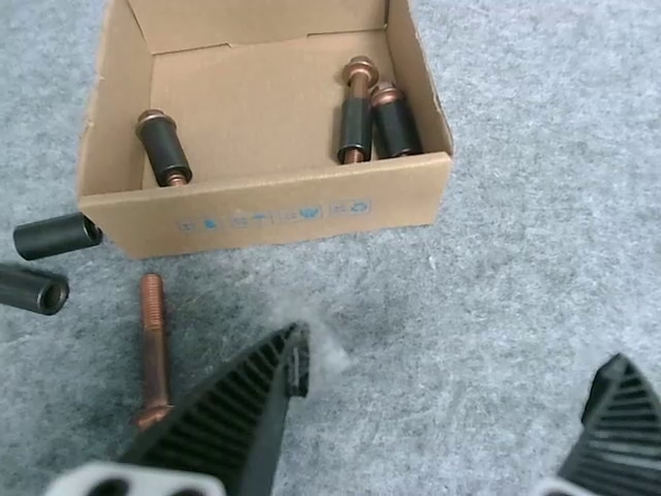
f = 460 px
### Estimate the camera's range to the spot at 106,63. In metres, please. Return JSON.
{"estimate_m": 0.231}

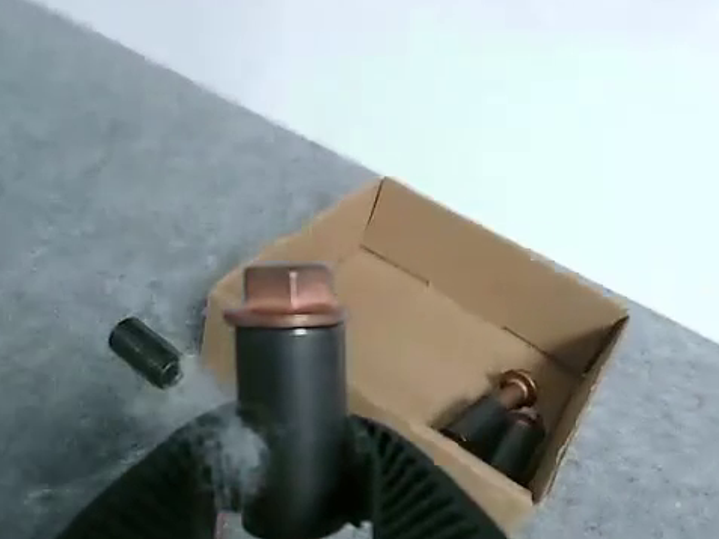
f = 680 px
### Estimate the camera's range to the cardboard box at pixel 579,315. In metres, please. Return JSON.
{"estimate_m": 0.365}

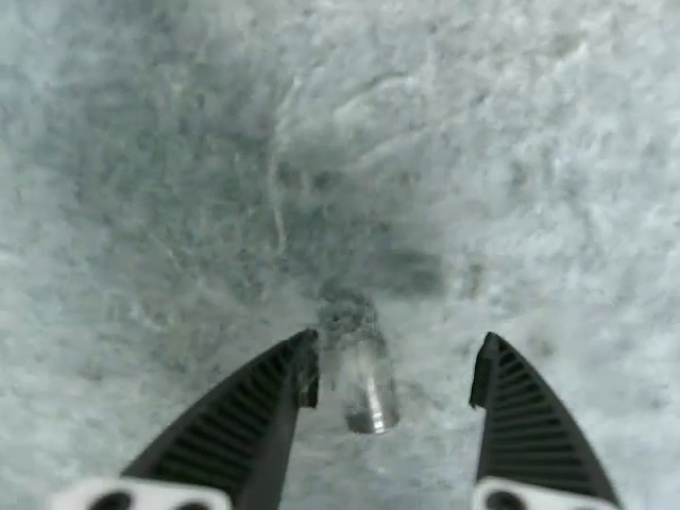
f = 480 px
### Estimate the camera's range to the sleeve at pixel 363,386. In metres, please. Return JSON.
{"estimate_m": 0.159}

